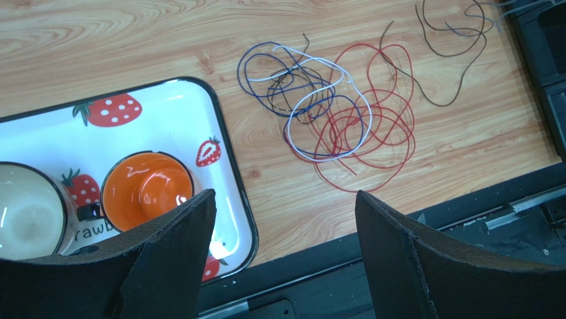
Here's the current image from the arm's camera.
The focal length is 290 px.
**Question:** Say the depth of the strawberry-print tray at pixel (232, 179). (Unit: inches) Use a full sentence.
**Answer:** Relative to the camera, the strawberry-print tray at pixel (232, 179) sits at a depth of 14.9 inches.

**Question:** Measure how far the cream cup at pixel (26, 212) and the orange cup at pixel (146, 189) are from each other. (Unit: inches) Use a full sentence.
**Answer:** From the cream cup at pixel (26, 212) to the orange cup at pixel (146, 189) it is 5.4 inches.

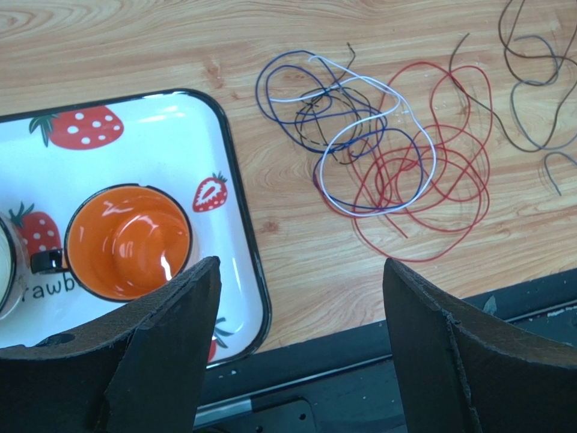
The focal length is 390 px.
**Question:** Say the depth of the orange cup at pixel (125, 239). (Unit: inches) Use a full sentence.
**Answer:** Relative to the camera, the orange cup at pixel (125, 239) sits at a depth of 13.9 inches.

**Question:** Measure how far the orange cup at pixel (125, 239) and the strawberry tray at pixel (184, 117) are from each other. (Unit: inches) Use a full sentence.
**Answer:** From the orange cup at pixel (125, 239) to the strawberry tray at pixel (184, 117) it is 5.2 inches.

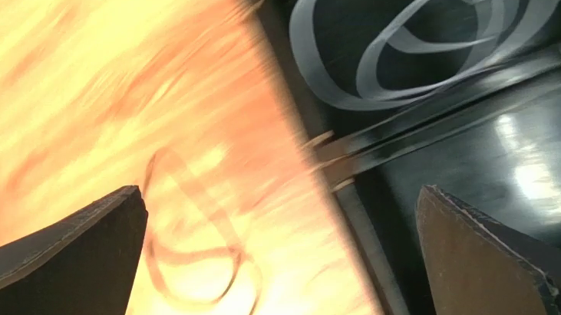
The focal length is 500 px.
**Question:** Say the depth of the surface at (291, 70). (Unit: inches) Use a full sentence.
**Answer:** Relative to the camera, the surface at (291, 70) sits at a depth of 11.7 inches.

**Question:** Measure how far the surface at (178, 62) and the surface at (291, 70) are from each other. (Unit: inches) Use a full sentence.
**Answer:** From the surface at (178, 62) to the surface at (291, 70) it is 4.3 inches.

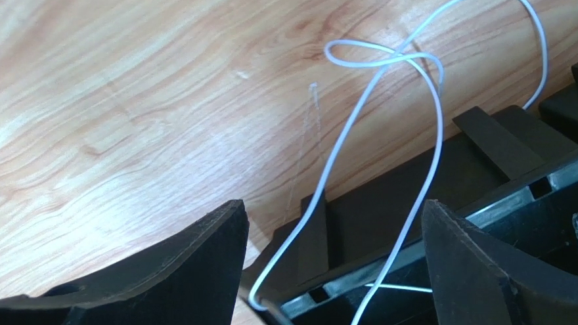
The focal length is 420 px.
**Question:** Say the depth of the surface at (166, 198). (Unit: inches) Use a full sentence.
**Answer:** Relative to the camera, the surface at (166, 198) sits at a depth of 9.3 inches.

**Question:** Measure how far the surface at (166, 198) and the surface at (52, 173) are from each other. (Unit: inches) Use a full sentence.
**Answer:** From the surface at (166, 198) to the surface at (52, 173) it is 2.3 inches.

